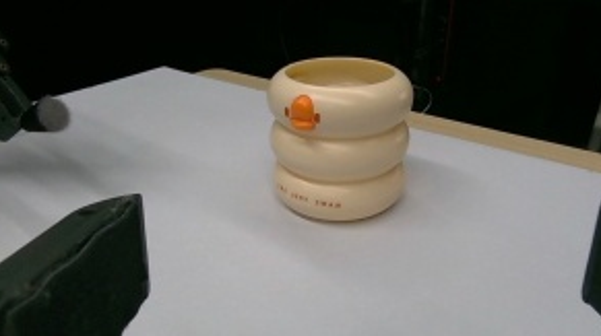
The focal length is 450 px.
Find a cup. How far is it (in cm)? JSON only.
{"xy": [339, 97], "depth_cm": 27.6}
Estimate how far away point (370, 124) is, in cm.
28.6
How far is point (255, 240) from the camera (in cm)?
30.7
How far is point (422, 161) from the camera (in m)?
0.41
